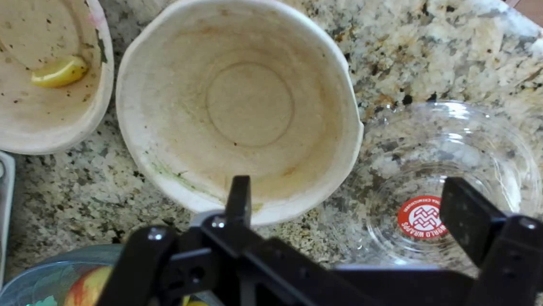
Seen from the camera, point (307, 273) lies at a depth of 0.085m.
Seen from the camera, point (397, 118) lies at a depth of 0.340m.
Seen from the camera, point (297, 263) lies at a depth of 0.088m.
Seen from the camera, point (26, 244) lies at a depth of 0.482m.
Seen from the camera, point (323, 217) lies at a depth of 0.403m.
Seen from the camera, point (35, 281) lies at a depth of 0.367m.
